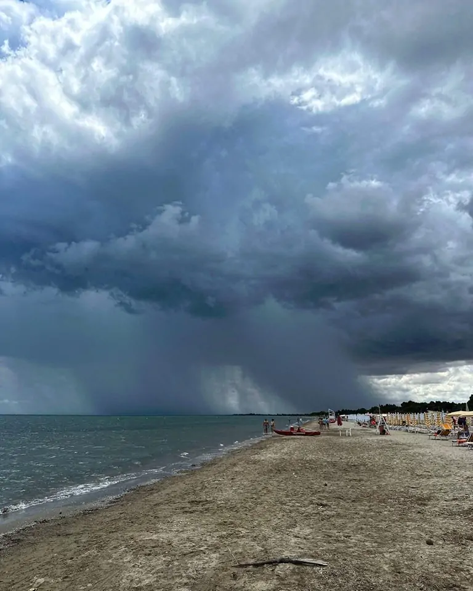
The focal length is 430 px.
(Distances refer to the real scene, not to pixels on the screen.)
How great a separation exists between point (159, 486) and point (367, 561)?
50.8 ft

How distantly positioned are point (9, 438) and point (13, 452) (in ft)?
110

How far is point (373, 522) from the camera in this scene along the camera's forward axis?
1045 cm

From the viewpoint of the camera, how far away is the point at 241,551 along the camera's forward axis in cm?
877

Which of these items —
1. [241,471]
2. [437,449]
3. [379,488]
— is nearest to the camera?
[379,488]

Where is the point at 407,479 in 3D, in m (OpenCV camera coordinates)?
(6.59, 7.09, 16.44)

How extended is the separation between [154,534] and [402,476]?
1092cm

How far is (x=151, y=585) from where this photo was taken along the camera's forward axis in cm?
752

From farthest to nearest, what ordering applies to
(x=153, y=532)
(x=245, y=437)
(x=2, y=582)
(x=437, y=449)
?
(x=245, y=437)
(x=437, y=449)
(x=153, y=532)
(x=2, y=582)

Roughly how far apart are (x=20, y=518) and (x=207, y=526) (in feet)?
31.6

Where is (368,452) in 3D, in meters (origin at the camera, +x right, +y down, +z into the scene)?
(8.59, 10.23, 27.72)

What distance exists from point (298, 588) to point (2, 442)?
70.1 meters

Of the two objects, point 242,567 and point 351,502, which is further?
point 351,502

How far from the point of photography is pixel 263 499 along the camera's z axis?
46.3 ft

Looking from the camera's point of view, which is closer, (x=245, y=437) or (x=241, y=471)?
(x=241, y=471)

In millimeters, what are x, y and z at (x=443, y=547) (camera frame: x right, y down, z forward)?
(4112, 5005, 8461)

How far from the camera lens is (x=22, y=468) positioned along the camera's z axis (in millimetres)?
32438

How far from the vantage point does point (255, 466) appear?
938 inches

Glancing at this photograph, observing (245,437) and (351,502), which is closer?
(351,502)

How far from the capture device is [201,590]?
712cm

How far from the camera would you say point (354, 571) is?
7.37 metres

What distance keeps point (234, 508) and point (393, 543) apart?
5.55 metres

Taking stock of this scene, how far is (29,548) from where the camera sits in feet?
38.6
